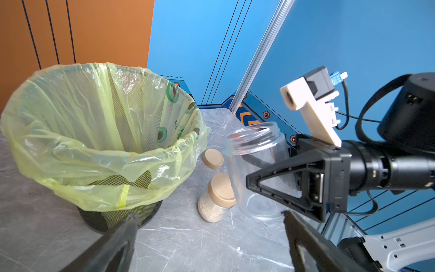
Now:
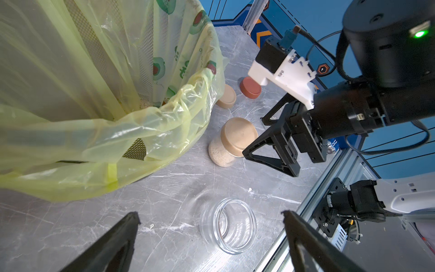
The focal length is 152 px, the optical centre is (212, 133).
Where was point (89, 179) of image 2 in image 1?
[108, 199]
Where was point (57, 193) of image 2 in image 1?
[86, 206]
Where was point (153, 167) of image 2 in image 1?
[152, 196]
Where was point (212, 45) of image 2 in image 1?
[198, 119]
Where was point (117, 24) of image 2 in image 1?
[139, 108]
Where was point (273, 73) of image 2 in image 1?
moved
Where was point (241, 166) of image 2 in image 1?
[229, 223]
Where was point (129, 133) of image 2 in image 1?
[147, 160]
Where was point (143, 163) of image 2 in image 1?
[145, 191]
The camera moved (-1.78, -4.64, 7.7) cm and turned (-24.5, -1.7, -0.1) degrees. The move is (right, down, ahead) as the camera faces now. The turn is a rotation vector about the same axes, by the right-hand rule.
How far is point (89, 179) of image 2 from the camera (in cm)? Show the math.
Match in image 1: (108, 199)
Lens distortion: small
Corrected for the turn = (108, 199) rotated by (24.5, 1.7, 0.1) degrees = (123, 130)
Shift in y = 130 - 179 = -49 px
Pixels from centre = 130 - 133 = -3 px
Depth = (focal length * move down - pixels from centre * move ahead) / shift = (152 * (-4.64) - (-3) * 7.7) / (-49) = (-705.28 - (-23.1)) / (-49) = -682.18 / (-49) = 13.9 cm
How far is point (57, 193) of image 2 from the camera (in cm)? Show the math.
Match in image 1: (86, 206)
Lens distortion: small, but non-square pixels can throw off triangulation
Depth ≈ 11.9 cm
